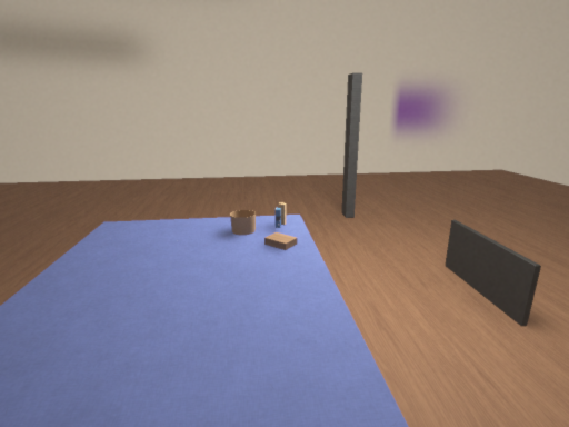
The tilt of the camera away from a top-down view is 73 degrees.
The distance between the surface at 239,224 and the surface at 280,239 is 0.156 metres.
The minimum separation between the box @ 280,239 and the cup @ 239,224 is 0.087 metres.
